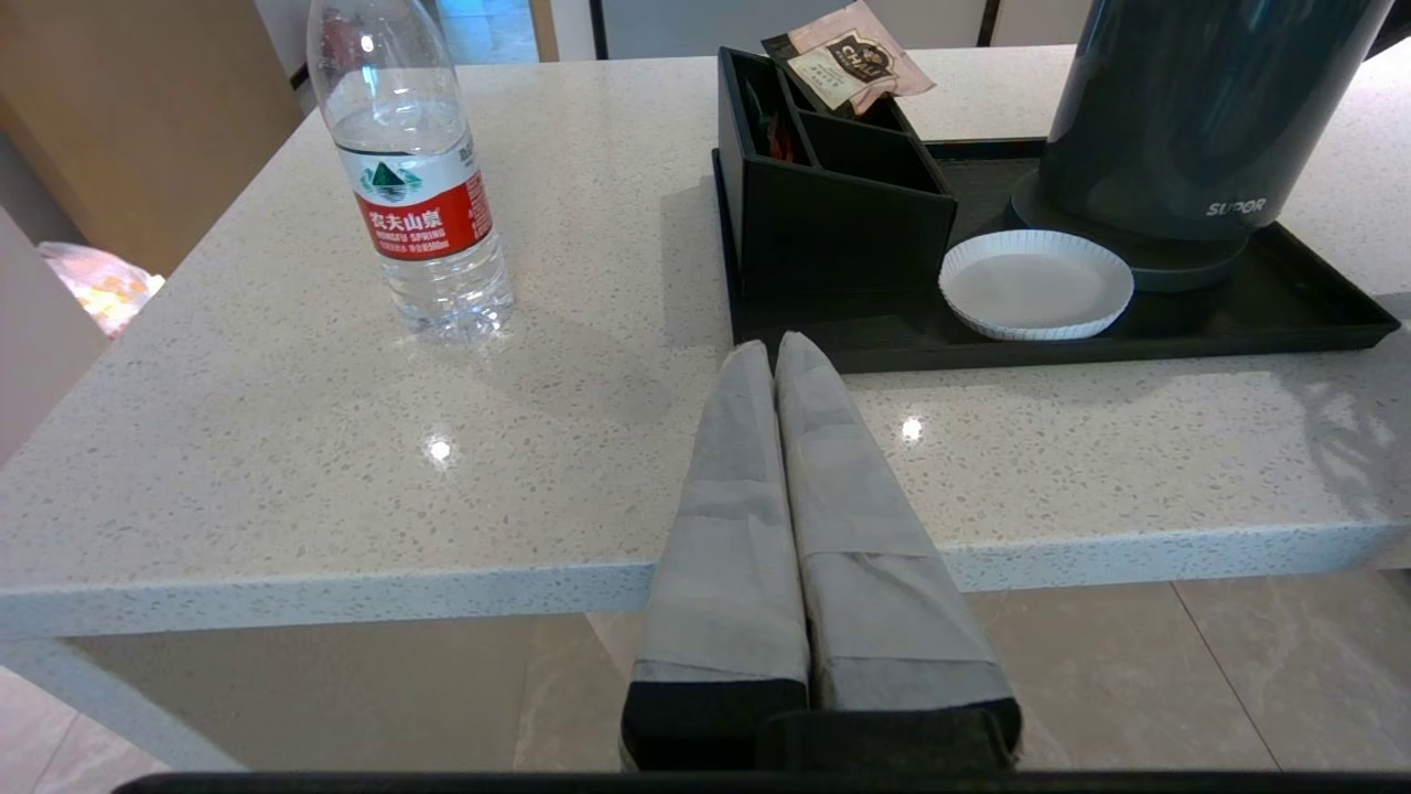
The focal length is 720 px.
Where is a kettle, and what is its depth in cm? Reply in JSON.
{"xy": [1191, 110], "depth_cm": 36.1}
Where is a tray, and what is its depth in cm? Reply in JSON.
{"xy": [1102, 347], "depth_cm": 36.9}
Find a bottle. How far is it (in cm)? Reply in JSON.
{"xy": [413, 188], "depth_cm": 30.0}
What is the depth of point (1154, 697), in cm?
114.0
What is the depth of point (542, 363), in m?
0.394
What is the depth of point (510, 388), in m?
0.380
